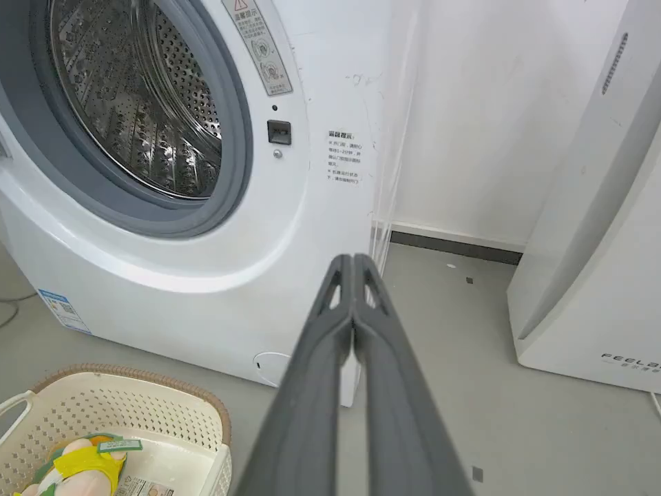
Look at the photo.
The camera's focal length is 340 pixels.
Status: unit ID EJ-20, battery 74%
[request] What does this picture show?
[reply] A gripper points toward the floor in front of an open white front-loading washing machine, with a basket holding a colourful toy at the lower left.
[request] Between the surface at <559, 319> and the surface at <483, 264>, which is nearer the lens?
[reply] It's the surface at <559, 319>.
[request] Need the farther of the surface at <270, 313> and the surface at <584, 341> from the camera.
[reply] My answer is the surface at <584, 341>.
[request] Distance between the plush toy at <79, 465> and the surface at <153, 386> please
I need it in cm.
[reply] 11.7 cm or so.
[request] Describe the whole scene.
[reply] A white front-loading washing machine with its drum open stands on a grey floor, and a cream basket with a brown rim sits in front of it holding a colourful toy. Another white object with lettering near its base stands on the right, in front of a white wall. The grey jaws of a gripper reach in from the bottom of the view.
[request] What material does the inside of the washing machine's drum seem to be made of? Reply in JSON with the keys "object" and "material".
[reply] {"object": "washing machine drum", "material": "metal"}
[request] For this photo, is the surface at <646, 380> or the plush toy at <79, 465> closer to the camera?
[reply] The plush toy at <79, 465> is nearer.
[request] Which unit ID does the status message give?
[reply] EJ-20
